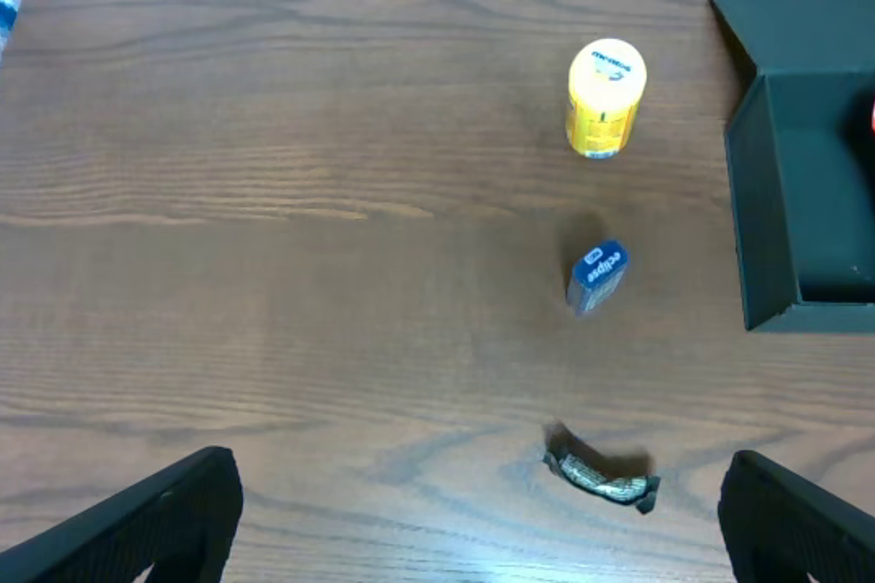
For the small blue Eclipse gum pack near (x=598, y=269) to reach the dark snack near (x=595, y=472), which vertical direction in the image does it need to move? Answer: down
If only the dark snack near (x=595, y=472) can move, must it move right to line up with the gripper? Answer: no
In terms of horizontal position, is the small blue Eclipse gum pack near (x=598, y=269) to the right of the gripper? Answer: yes
